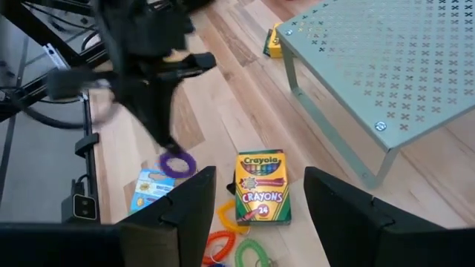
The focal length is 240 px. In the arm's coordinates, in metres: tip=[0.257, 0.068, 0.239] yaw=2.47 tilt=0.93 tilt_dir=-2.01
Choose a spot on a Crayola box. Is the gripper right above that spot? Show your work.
Crayola box: pixel (263, 199)
Where the gripper would land: (304, 242)
Offset right in the image: about -0.045 m
Offset up in the image: about 0.051 m
Image right, in the arm's axes = (cos(yaw), sin(yaw)) = (cos(2.47), sin(2.47)) = (-0.783, 0.622)
Image up, in the arm's axes = (-sin(yaw), cos(yaw)) = (-0.622, -0.783)
Move = offset right * image right + offset up * image up = -0.045 * (-0.783, 0.622) + 0.051 * (-0.622, -0.783) = (0.004, -0.068) m
Target = tip + move = (0.257, 0.068) + (0.004, -0.068) = (0.261, 0.000) m
Distance to move = sqrt(0.004^2 + (-0.068)^2) = 0.068 m
Lined up (within 0.02 m)? 0.068 >= 0.02, so no
